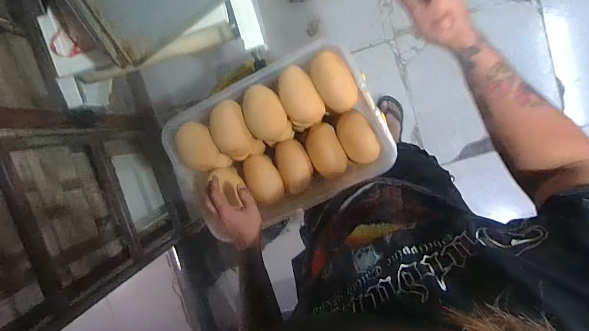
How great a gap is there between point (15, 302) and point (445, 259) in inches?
36.33

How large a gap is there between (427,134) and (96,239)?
133.5 cm

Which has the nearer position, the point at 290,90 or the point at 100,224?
the point at 290,90

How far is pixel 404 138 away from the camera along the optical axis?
151.1 cm

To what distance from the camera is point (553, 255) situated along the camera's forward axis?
23.9 centimetres

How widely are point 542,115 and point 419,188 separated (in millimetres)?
182

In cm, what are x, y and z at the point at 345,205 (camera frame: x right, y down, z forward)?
(8.0, 6.3, 52.2)

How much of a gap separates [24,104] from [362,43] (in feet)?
4.09

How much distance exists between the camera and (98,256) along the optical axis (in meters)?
1.06

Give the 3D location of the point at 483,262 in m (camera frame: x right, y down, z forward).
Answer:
(0.153, 0.078, 0.269)

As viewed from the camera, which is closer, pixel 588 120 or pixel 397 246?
pixel 397 246

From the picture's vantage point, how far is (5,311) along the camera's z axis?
738 millimetres

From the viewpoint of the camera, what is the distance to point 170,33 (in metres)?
0.54

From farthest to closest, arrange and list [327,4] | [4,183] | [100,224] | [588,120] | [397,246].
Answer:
[588,120] > [327,4] > [100,224] > [4,183] > [397,246]

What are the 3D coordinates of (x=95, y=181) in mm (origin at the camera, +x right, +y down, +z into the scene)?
(-668, 55, 1114)

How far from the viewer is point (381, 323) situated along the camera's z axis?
0.966 ft

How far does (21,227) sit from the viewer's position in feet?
2.25

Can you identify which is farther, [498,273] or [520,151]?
[520,151]

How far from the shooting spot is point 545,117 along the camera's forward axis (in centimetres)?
41.0

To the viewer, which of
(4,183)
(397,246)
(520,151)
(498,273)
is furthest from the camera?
(4,183)

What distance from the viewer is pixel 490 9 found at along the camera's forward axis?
1.36 m

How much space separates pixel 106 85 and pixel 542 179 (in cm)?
98.6

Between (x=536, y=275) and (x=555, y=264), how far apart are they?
0.01 m
